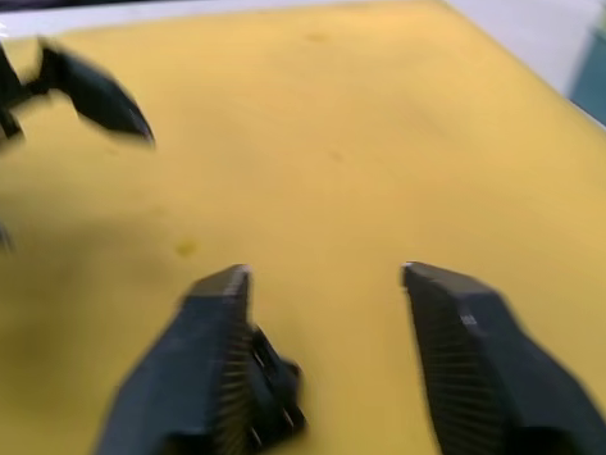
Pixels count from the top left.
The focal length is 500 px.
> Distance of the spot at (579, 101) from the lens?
It's about 0.492 m away.
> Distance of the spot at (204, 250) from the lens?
It's about 0.281 m away.
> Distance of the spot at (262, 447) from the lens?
It's about 0.204 m away.
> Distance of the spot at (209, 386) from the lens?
It's about 0.061 m away.
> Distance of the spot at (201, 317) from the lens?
It's about 0.073 m away.
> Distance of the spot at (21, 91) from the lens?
It's about 0.237 m away.
